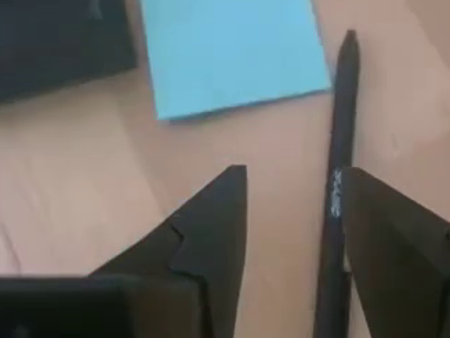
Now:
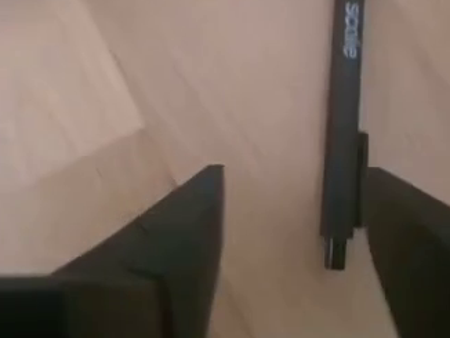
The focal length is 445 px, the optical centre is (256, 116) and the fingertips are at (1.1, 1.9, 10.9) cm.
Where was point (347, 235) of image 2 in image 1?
out of view
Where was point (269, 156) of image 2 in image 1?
[273, 284]
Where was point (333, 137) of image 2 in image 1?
[322, 276]
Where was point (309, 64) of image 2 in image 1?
[306, 214]
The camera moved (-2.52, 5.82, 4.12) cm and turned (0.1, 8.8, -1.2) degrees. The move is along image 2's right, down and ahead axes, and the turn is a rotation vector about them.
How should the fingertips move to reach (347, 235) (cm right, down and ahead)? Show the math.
In image 1: out of view, so can't triangulate
Depth ≈ 13.0 cm
Right of the camera = (x − centre x) × depth ÷ focal length = (347 − 256) × 13.0 ÷ 445 = 2.7 cm
Down from the camera = (y − centre y) × depth ÷ focal length = (235 − 116) × 13.0 ÷ 445 = 3.5 cm
Offset = (right, down, depth) − fingertips = (2.7, 3.5, 13.0) − (1.1, 1.9, 10.9) = (1.6, 1.6, 2.1) cm
Would the fingertips close on that exact spot? no
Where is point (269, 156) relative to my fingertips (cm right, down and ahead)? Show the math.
In image 1: (273, 284)
Lens distortion: small
Corrected for the turn = (273, 284) rotated by (-0.1, -8.8, 1.2) degrees = (201, 286)
Disparity in y = 286 − 156 = 130 px
Pixels from centre = 286 − 116 = 170 px
Depth = (focal length × move down − pixels from centre × move ahead) ÷ disparity = (445 × 5.82 − 170 × 4.12) ÷ 130 = (2589.9 − 700.4) ÷ 130 = 1889.5 ÷ 130 = 14.5 cm
Right of the camera = (x − centre x) × depth ÷ focal length = (269 − 256) × 14.5 ÷ 445 = 0.4 cm
Down from the camera = (y − centre y) × depth ÷ focal length = (156 − 116) × 14.5 ÷ 445 = 1.3 cm
Offset = (right, down, depth) − fingertips = (0.4, 1.3, 14.5) − (1.1, 1.9, 10.9) = (-0.7, -0.6, 3.6) cm
Would the fingertips close on that exact spot? no
